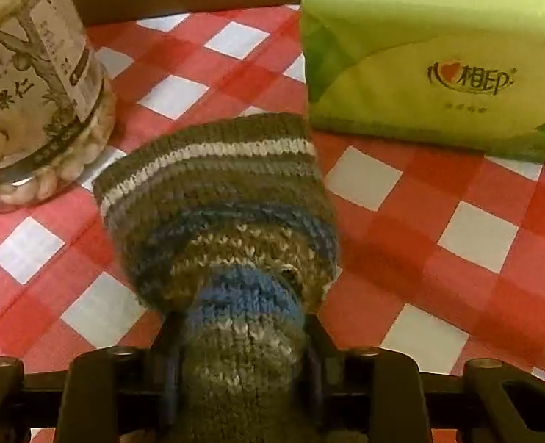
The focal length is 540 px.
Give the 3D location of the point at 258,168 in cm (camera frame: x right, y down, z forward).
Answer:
(-0.4, -1.6, 16.5)

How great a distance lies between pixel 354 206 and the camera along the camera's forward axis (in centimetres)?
22.6

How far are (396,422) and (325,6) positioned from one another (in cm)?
15.7

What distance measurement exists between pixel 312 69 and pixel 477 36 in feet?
0.223

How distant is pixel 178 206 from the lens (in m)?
0.153

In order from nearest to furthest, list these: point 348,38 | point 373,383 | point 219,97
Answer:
point 373,383
point 348,38
point 219,97

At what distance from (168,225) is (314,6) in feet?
0.329

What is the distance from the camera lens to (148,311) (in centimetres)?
20.9

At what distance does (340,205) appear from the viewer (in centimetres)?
22.7

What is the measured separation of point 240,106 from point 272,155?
0.105 meters

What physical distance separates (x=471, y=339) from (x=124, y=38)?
25.3cm

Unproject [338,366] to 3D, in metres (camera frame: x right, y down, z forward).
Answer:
(0.013, 0.027, 0.101)

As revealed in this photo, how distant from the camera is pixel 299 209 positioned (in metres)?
0.152

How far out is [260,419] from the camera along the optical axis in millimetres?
101

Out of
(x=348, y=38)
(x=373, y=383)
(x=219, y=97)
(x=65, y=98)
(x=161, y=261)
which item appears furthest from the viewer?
(x=219, y=97)

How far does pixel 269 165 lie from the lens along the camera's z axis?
0.166 m

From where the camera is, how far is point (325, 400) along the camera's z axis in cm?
9.5

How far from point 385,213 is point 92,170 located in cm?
13.8

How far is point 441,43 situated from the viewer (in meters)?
0.190

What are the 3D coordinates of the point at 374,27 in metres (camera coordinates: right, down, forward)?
(0.038, -0.071, 0.191)

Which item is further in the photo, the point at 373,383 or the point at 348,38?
the point at 348,38

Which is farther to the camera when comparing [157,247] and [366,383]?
[157,247]

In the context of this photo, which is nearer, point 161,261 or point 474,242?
point 161,261
